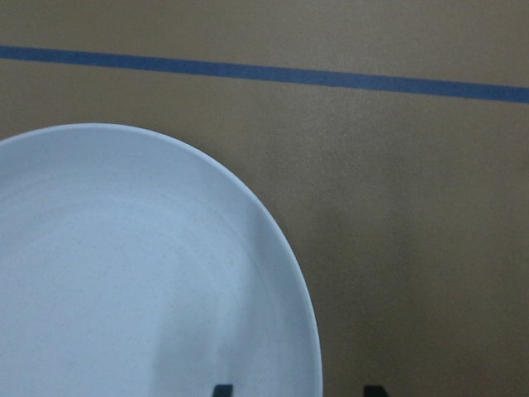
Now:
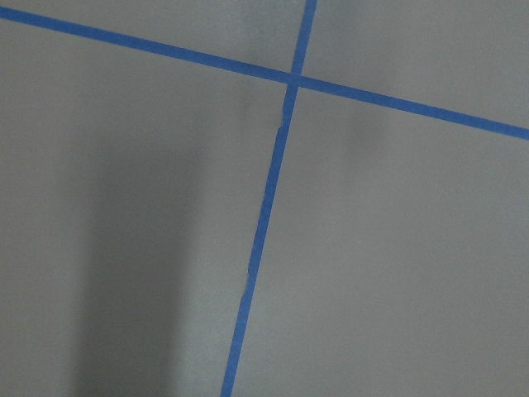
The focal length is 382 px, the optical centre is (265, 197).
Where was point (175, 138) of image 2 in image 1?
[364, 203]
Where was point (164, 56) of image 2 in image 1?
[332, 85]
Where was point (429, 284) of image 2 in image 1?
out of view
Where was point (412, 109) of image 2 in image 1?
out of view
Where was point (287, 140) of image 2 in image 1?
out of view
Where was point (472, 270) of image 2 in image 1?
out of view
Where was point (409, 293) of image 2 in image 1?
out of view
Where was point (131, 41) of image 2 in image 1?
[281, 72]
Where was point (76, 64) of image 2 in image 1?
[201, 109]
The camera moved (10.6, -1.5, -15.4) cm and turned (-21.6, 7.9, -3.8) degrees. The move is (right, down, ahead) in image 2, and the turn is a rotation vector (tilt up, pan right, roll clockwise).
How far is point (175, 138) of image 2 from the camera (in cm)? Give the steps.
In image 1: (364, 203)
Lens distortion: small
With the camera's turn undone = (364, 203) rotated by (21.6, -7.9, 3.8) degrees = (318, 60)
Disparity in x = 318 − 175 = 143 px
Pixels from centre = 318 − 265 = 53 px
Depth = (focal length × move right − pixels from centre × move ahead) ÷ disparity = (382 × 10.6 − 53 × (-15.4)) ÷ 143 = (4049.2 − (-816.2)) ÷ 143 = 4865.4 ÷ 143 = 34.0 cm
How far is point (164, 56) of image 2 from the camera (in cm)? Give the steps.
In image 1: (332, 85)
Lens distortion: small
With the camera's turn undone = (332, 85) rotated by (21.6, -7.9, 3.8) degrees = (300, -92)
Disparity in y = -92 − 56 = -148 px
Pixels from centre = -92 − 197 = -289 px
Depth = (focal length × move down − pixels from centre × move ahead) ÷ disparity = (382 × (-1.5) − (-289) × (-15.4)) ÷ (-148) = (-573 − 4450.6) ÷ (-148) = -5023.6 ÷ (-148) = 33.9 cm
